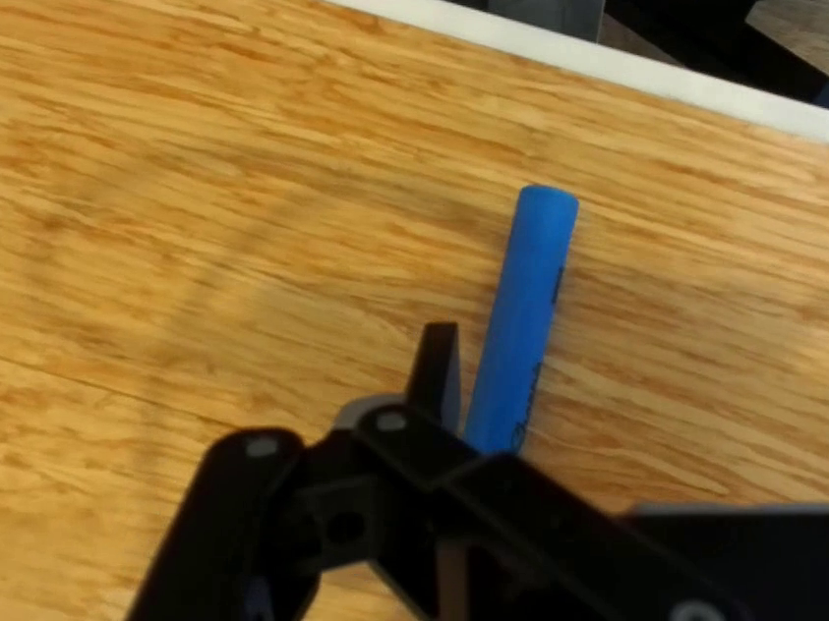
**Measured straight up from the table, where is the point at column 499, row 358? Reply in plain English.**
It's 0.8 inches up.

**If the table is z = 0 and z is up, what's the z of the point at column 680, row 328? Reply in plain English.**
It's 0.0 inches up.

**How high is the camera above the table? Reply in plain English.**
The camera is at 8.4 inches.

